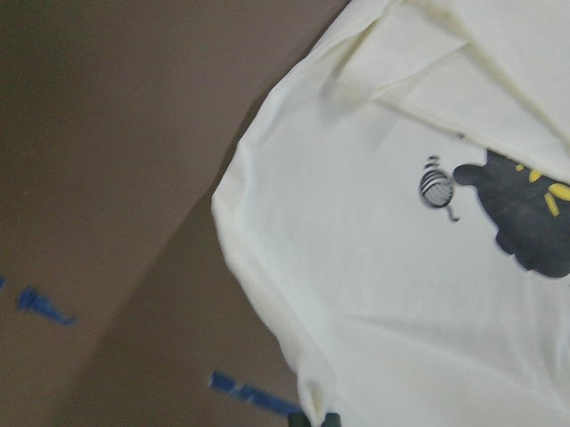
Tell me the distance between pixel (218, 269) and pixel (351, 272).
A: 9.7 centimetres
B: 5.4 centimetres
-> A
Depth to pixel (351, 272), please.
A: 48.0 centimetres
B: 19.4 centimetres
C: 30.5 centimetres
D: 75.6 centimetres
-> C
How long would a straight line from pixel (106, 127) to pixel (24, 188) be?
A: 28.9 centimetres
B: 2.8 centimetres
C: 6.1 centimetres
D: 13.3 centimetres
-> C
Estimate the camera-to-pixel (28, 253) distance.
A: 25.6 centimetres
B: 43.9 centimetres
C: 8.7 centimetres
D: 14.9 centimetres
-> A
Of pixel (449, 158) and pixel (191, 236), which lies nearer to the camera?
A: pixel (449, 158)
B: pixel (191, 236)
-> B
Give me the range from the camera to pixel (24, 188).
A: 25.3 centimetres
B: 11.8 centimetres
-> A
